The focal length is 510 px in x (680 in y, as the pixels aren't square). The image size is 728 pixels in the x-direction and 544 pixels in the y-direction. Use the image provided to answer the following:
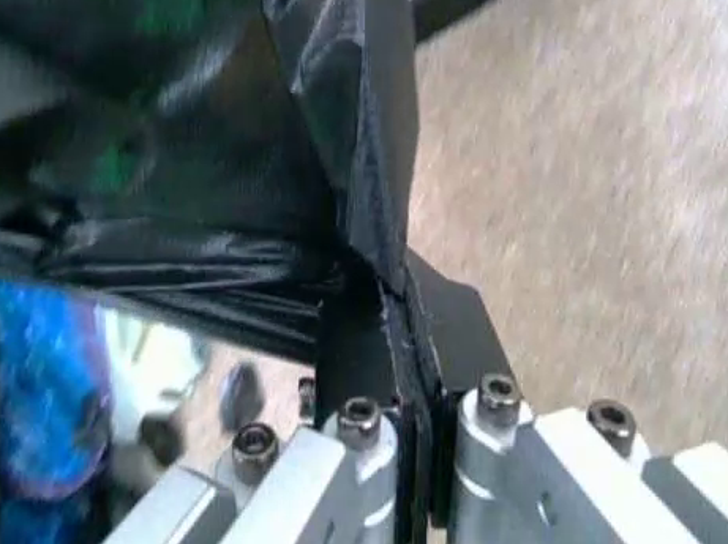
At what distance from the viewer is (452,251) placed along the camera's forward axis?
510mm

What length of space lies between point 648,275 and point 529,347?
0.100 meters

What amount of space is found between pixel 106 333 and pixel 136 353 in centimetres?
4.0

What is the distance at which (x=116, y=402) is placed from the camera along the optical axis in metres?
0.605

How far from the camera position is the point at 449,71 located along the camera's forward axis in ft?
1.842

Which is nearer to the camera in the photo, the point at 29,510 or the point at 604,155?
the point at 604,155

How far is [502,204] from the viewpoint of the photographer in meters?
0.495

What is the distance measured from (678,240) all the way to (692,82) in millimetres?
104

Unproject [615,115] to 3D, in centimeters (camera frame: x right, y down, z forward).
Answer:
(21.9, -10.3, 46.4)

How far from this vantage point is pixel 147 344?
600 mm

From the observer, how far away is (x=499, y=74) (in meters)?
0.529

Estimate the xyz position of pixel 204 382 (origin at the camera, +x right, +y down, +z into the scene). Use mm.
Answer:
(-199, 103, 622)

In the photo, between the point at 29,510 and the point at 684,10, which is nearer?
the point at 684,10

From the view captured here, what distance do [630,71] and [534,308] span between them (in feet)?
0.586

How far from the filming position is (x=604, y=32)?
1.597 ft

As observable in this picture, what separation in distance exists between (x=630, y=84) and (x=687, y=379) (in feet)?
0.643

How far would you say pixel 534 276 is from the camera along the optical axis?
465mm

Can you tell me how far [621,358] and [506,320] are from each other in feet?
0.307

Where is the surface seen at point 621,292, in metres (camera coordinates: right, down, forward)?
(0.207, 0.013, 0.428)

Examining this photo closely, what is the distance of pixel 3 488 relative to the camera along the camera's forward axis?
547 mm
